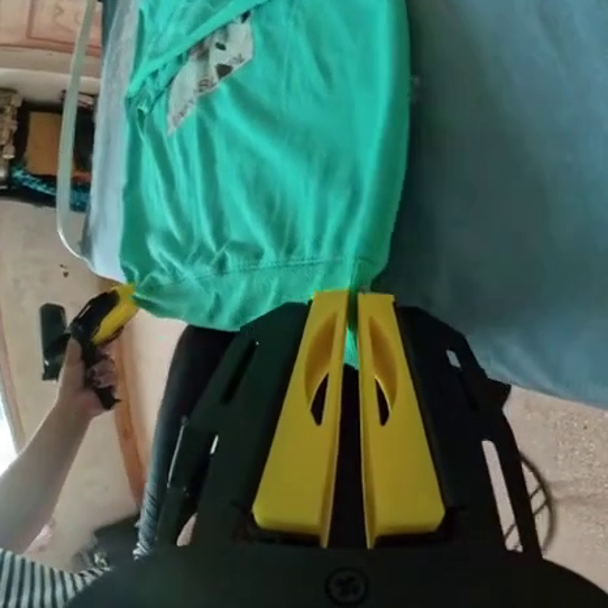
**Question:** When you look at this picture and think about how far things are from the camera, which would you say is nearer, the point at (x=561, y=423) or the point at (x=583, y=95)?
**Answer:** the point at (x=583, y=95)

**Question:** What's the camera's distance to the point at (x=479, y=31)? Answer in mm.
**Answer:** 172 mm

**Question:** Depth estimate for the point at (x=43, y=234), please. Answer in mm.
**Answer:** 2572 mm

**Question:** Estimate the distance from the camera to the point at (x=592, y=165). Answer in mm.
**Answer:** 138 mm

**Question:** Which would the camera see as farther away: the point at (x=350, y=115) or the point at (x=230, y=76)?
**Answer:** the point at (x=230, y=76)

